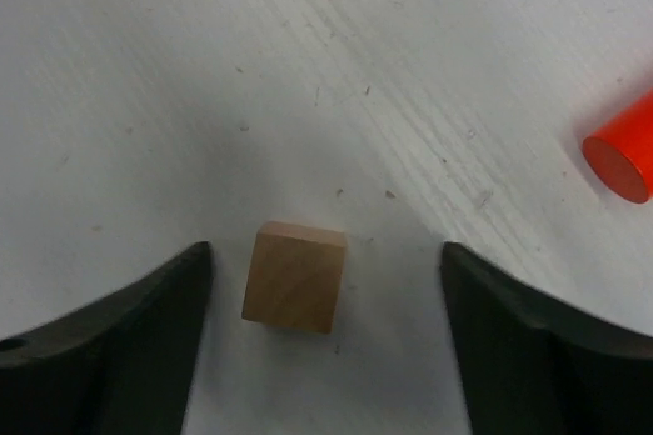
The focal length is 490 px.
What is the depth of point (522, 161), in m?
0.156
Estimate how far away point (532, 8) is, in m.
0.155
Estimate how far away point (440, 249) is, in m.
0.156
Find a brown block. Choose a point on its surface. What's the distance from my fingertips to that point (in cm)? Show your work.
Where the fingertips would meet: pixel (328, 244), depth ≈ 14.9 cm
Brown block: pixel (295, 261), depth ≈ 13.6 cm
Forward = object depth − fingertip depth = 13.6 − 14.9 = -1.3 cm
Right of the fingertips ≈ -0.9 cm
Down from the fingertips ≈ 0.3 cm
Distance = √(forward² + right² + down²) = √((-1.3)² + (-0.9)² + 0.3²) = 1.6 cm
